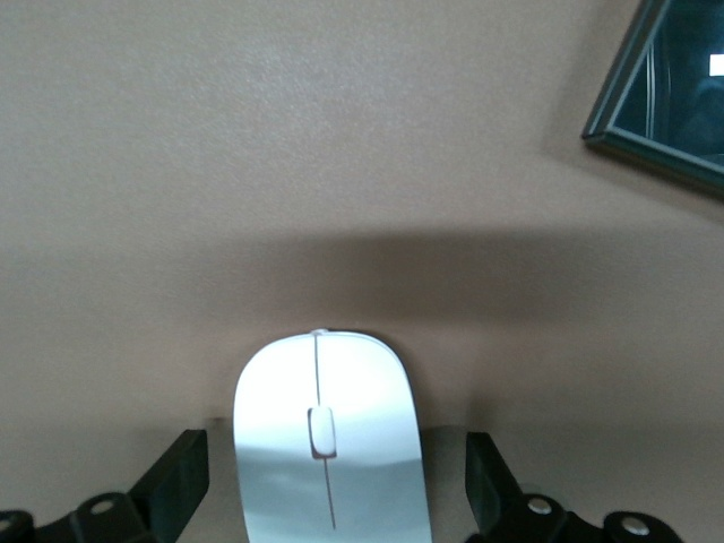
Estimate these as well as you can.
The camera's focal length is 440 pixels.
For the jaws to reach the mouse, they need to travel 0.1 centimetres left, 1.6 centimetres up and 2.7 centimetres back.
